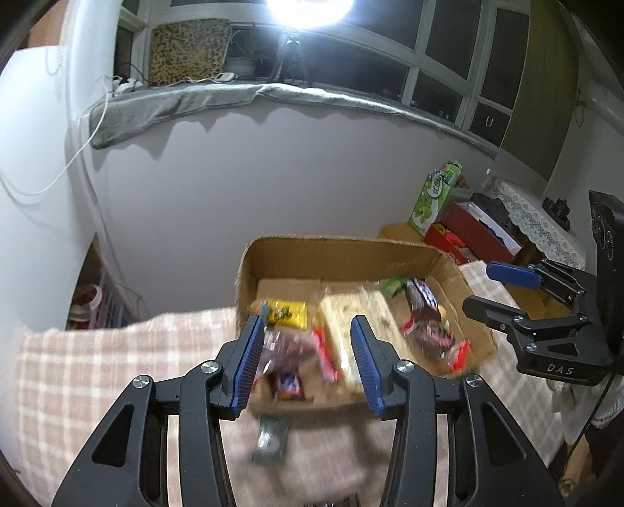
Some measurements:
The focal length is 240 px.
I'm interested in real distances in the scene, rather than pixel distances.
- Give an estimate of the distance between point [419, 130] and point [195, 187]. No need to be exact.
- approximately 69 cm
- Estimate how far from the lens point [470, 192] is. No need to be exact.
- approximately 79 cm
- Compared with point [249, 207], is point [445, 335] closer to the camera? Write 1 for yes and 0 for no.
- 1
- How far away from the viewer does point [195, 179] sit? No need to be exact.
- approximately 52 cm
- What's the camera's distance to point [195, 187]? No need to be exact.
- approximately 53 cm
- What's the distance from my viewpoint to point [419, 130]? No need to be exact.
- approximately 64 cm
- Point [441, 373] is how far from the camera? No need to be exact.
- approximately 20 cm
